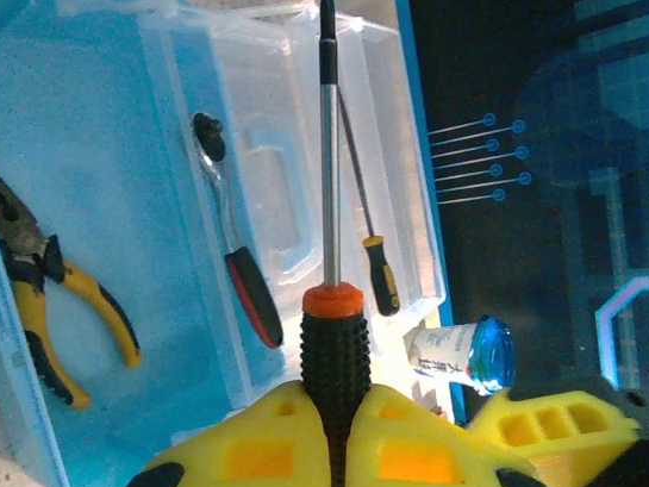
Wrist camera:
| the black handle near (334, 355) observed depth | 8 cm |
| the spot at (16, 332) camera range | 20 cm |
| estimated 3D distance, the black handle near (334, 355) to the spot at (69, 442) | 26 cm |
